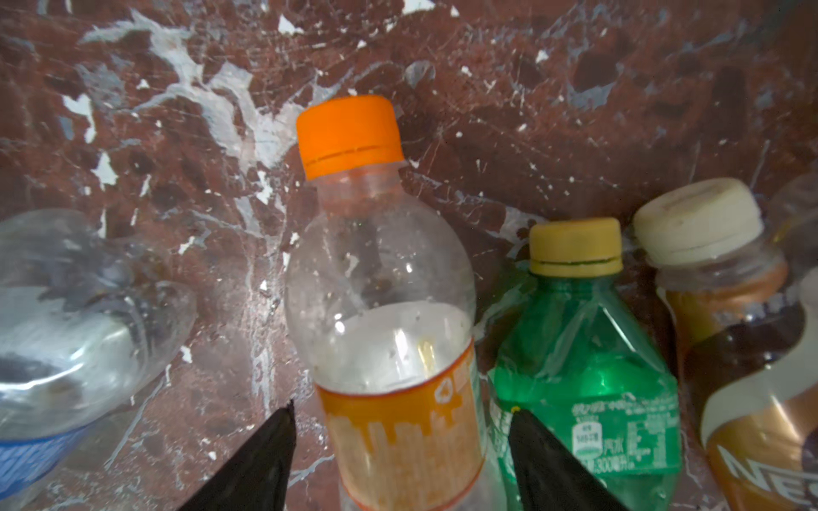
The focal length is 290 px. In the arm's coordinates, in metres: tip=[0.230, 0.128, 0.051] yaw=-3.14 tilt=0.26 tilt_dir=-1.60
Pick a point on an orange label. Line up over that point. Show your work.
Orange label: at (407, 435)
Going straight down, the gripper lands at: (401, 420)
Offset right in the image: about 0.001 m
Offset up in the image: about 0.005 m (as if seen from straight overhead; perspective puts the point's pixel below the landing spot)
Image right, in the arm's axes = (cos(yaw), sin(yaw)) = (cos(-3.14), sin(-3.14)) = (-1.000, -0.002)
Image up, in the arm's axes = (-sin(yaw), cos(yaw)) = (0.002, -1.000)
Move = offset right * image right + offset up * image up = 0.001 * (-1.000, -0.002) + 0.005 * (0.002, -1.000) = (-0.001, -0.005) m
Goal = tip + move = (0.230, 0.128) + (-0.001, -0.005) = (0.229, 0.123) m
Length of the move = sqrt((-0.001)^2 + (-0.005)^2) = 0.005 m
Lined up before the move (within 0.02 m)? 0.005 < 0.02, so yes
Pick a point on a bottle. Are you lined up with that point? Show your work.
Bottle: at (580, 369)
Going straight down, the gripper lands at: (401, 420)
Offset right in the image: about 0.066 m
Offset up in the image: about 0.010 m
Image right, in the arm's axes = (cos(yaw), sin(yaw)) = (cos(-3.14), sin(-3.14)) = (-1.000, -0.002)
Image up, in the arm's axes = (-sin(yaw), cos(yaw)) = (0.002, -1.000)
Move = offset right * image right + offset up * image up = 0.066 * (-1.000, -0.002) + 0.010 * (0.002, -1.000) = (-0.066, -0.010) m
Goal = tip + move = (0.230, 0.128) + (-0.066, -0.010) = (0.164, 0.118) m
Length of the move = sqrt((-0.066)^2 + (-0.010)^2) = 0.067 m
Lined up (within 0.02 m)? 0.067 >= 0.02, so no
